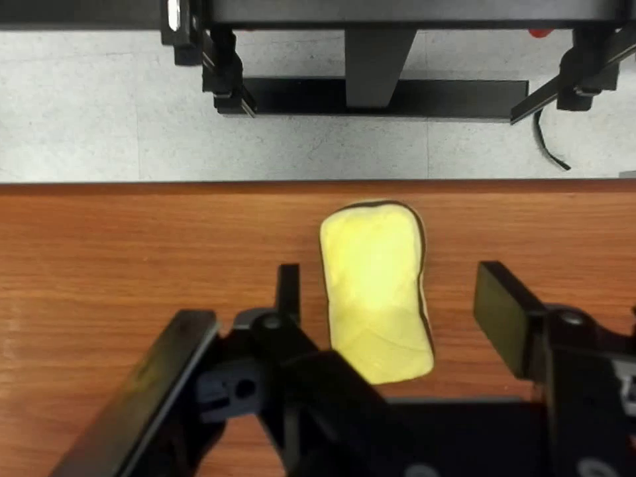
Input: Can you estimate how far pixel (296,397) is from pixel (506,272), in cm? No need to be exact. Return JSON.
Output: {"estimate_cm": 9}
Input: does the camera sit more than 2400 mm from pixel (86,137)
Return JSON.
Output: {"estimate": false}
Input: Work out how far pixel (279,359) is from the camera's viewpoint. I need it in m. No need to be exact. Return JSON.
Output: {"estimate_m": 0.11}
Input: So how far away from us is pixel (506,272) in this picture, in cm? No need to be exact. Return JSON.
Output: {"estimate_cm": 15}
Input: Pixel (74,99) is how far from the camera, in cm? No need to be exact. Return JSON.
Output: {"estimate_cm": 103}
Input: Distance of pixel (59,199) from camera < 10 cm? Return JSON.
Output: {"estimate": false}
